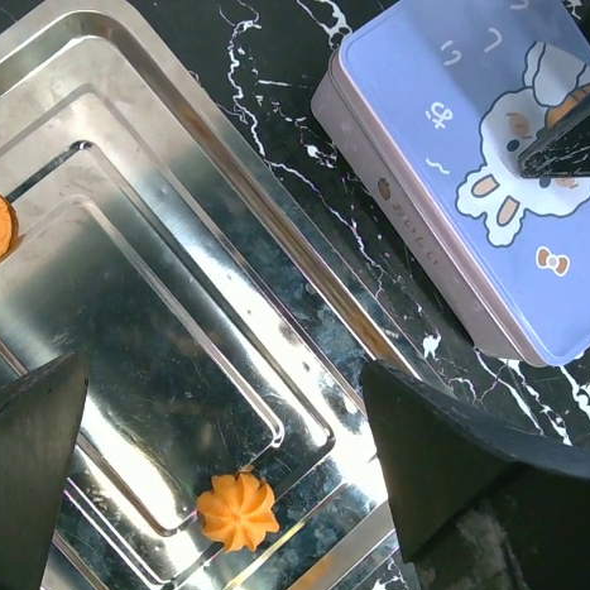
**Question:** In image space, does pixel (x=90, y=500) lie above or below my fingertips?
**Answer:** Below.

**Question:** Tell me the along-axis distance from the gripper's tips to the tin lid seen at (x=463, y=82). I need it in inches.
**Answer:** Around 6.0 inches.

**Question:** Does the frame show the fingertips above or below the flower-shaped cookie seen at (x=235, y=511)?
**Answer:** Above.

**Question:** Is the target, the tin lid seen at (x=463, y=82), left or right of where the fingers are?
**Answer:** Right.

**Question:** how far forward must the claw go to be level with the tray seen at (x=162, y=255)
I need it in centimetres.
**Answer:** Around 11.6 centimetres.

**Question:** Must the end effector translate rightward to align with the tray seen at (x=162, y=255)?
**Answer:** No.

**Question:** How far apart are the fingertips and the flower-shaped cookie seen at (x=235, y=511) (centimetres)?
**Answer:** Around 14.2 centimetres.

